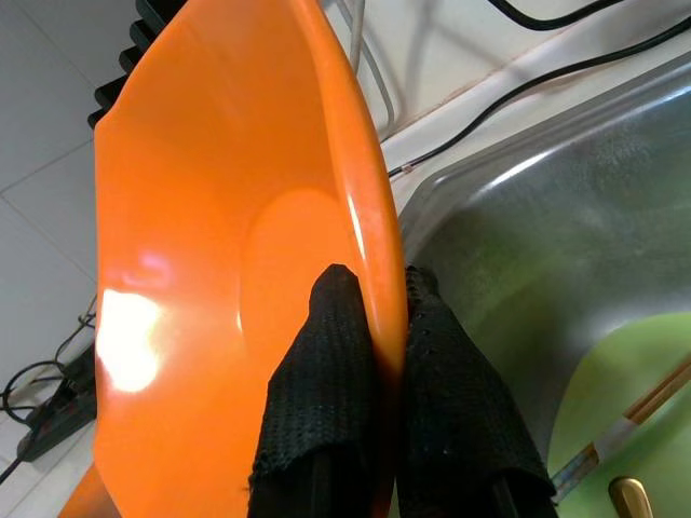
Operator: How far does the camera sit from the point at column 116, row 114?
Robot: 7.4 inches
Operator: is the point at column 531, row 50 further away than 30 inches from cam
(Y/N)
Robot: N
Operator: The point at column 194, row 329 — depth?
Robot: 8.2 inches
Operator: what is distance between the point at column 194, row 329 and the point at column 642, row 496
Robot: 10.2 inches
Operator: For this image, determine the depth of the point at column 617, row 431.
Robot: 10.6 inches
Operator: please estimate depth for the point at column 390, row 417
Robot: 2.7 inches
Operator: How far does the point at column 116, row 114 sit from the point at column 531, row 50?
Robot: 12.5 inches
